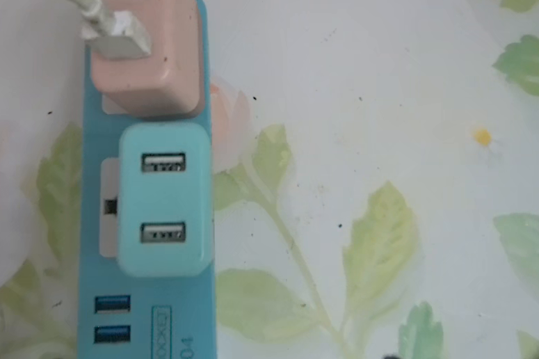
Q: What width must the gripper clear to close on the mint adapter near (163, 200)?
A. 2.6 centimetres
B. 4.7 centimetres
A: A.
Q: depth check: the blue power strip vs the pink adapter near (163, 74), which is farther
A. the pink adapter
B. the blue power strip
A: B.
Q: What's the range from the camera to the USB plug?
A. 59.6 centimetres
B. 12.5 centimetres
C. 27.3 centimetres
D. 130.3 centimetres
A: B.
